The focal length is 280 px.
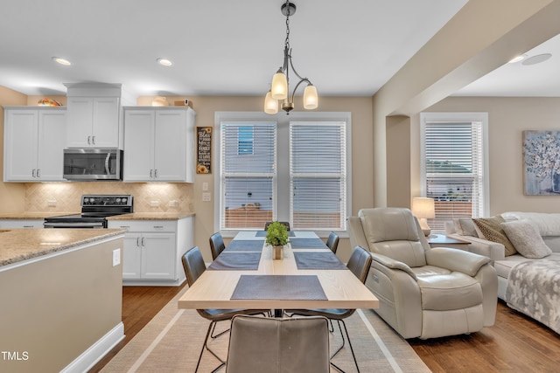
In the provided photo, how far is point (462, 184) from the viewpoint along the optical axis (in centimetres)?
424

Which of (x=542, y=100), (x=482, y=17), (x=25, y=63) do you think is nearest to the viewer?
(x=482, y=17)

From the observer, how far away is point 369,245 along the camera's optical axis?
2920 millimetres

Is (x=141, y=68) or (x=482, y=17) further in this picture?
(x=141, y=68)

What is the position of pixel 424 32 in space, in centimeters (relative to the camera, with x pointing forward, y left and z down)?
(256, -134, -143)

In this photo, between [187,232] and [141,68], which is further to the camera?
[187,232]

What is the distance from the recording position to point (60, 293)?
172cm

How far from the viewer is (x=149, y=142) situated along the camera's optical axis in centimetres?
393

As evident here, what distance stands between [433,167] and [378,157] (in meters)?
0.92

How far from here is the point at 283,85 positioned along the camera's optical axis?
191cm

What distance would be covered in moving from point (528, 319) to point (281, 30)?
145 inches

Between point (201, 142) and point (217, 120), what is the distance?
1.37 feet

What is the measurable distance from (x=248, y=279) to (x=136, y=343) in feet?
4.77

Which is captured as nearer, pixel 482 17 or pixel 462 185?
pixel 482 17

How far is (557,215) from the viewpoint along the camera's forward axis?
364cm

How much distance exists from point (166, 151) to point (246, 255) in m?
2.49

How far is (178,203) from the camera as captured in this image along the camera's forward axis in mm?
4250

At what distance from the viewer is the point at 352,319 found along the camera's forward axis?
271cm

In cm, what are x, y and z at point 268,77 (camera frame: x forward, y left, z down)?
(359, 15, -142)

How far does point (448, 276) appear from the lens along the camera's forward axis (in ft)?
7.89

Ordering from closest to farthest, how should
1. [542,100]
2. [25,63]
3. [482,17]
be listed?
[482,17] < [25,63] < [542,100]

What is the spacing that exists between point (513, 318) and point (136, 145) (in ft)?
16.1

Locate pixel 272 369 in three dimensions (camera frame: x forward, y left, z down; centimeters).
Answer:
(102, 3, 67)
